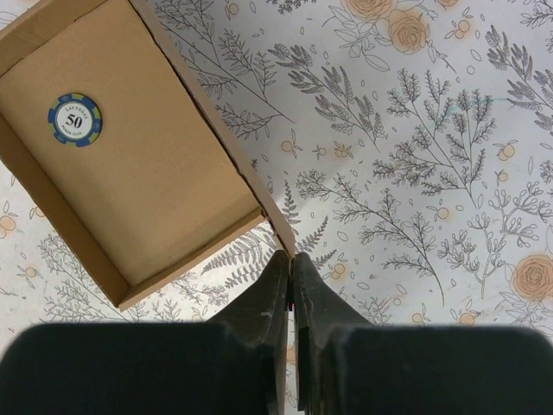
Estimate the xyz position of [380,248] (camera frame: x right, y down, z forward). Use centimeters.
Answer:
(8.4, 3.3, 29.8)

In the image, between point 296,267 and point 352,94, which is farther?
point 352,94

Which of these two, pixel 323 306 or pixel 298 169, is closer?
pixel 323 306

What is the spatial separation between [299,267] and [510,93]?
0.845 ft

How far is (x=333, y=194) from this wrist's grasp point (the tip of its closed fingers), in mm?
153

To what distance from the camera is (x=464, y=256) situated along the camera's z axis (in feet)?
0.97

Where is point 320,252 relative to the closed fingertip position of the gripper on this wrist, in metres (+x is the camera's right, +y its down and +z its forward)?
(0.030, 0.016, 0.152)

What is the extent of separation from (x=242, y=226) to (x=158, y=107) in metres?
0.11

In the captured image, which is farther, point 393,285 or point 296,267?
point 393,285

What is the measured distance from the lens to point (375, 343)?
0.03 m

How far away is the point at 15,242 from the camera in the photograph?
310 mm

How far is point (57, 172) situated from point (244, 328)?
27.7 centimetres

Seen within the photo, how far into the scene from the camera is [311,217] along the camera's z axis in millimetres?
297

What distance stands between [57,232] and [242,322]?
0.25 meters

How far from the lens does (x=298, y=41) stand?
0.28 meters

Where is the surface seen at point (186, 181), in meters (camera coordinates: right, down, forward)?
(-0.069, -0.019, 0.292)

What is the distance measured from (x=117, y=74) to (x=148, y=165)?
69 millimetres

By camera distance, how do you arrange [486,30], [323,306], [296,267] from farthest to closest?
[486,30], [296,267], [323,306]

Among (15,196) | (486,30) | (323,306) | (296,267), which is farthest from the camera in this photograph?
(15,196)

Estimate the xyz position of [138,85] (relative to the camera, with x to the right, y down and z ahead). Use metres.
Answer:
(-0.102, -0.091, 0.282)

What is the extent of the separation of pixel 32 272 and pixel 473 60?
1.272 feet

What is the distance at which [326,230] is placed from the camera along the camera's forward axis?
0.978ft

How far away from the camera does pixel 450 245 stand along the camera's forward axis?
0.30m

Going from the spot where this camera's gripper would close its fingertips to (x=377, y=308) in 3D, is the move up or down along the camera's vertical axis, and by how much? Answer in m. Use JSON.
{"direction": "down", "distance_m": 0.064}

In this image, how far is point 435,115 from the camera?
0.28 metres

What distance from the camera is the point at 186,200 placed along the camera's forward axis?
29.4 cm

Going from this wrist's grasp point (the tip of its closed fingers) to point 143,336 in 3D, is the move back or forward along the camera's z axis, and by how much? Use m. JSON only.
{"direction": "back", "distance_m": 0.116}
